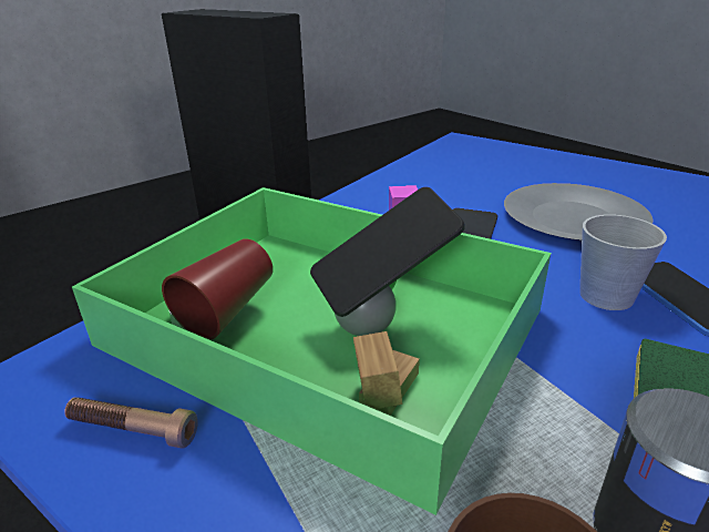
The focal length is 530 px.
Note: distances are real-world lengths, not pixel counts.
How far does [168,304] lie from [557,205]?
2.023 feet

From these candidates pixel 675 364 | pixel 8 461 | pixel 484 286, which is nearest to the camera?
pixel 8 461

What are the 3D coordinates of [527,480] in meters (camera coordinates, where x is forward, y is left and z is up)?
(0.412, -0.135, -0.167)

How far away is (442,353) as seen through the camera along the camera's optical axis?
0.54m

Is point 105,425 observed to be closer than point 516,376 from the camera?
Yes

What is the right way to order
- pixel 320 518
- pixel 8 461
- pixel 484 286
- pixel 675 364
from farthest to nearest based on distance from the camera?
1. pixel 484 286
2. pixel 675 364
3. pixel 8 461
4. pixel 320 518

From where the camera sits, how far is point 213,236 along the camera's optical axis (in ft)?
2.23

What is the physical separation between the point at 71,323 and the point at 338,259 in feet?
6.14

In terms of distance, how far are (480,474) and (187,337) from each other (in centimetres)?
26.8

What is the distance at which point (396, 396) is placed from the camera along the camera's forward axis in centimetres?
44.5

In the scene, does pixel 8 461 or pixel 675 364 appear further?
pixel 675 364

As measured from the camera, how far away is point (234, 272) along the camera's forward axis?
21.33 inches

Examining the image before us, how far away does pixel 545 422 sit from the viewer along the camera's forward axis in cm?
46.2

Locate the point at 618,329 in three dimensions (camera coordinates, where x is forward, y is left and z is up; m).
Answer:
(0.575, -0.288, -0.069)

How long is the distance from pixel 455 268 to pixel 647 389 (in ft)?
0.80

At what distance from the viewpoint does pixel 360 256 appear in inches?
21.36

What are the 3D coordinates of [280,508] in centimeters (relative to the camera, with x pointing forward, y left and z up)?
(39.7, 5.5, -18.2)

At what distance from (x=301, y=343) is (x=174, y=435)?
0.17m

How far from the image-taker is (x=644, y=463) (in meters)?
0.31

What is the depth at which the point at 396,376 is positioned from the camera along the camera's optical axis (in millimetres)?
435

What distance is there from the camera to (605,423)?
0.46 meters

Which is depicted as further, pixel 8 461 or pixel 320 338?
pixel 320 338

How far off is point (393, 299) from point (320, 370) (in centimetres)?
10.4
